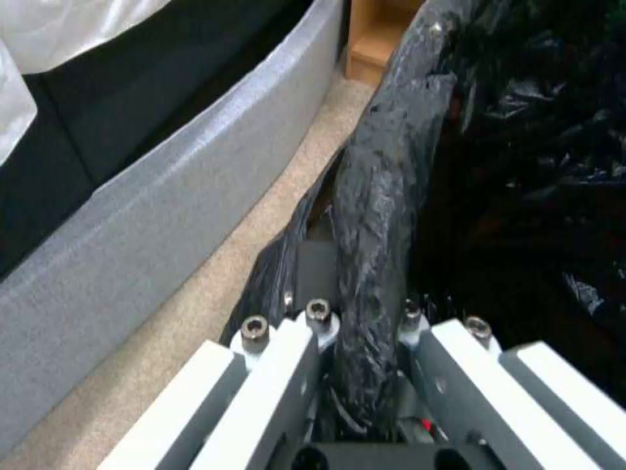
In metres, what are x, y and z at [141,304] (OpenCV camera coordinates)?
(-0.268, 0.082, 0.492)

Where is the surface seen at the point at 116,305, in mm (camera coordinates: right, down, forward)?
(-284, 76, 454)

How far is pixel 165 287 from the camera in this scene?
1.710 ft

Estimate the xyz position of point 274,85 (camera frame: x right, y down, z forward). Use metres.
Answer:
(-0.071, -0.204, 0.580)

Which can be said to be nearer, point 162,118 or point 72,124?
point 72,124

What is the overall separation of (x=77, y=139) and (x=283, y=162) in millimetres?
393

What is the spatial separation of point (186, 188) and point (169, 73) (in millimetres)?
122

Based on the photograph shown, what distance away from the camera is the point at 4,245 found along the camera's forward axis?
32.4 cm

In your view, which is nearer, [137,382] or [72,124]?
[72,124]

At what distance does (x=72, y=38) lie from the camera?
0.953ft

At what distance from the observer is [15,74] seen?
24.5 centimetres

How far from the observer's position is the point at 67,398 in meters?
0.452

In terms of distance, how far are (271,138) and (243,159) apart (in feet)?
0.258

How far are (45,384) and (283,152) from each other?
1.578 ft

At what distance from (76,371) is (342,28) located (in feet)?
2.639

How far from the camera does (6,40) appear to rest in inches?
9.36

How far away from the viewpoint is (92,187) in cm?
39.8

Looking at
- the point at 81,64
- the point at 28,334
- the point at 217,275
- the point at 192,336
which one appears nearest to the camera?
the point at 81,64

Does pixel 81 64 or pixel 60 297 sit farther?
pixel 60 297

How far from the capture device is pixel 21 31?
0.806ft

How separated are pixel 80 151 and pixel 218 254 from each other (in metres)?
0.262

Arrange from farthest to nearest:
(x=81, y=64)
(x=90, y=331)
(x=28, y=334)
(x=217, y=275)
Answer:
(x=217, y=275) > (x=90, y=331) > (x=28, y=334) > (x=81, y=64)

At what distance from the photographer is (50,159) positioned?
1.104ft
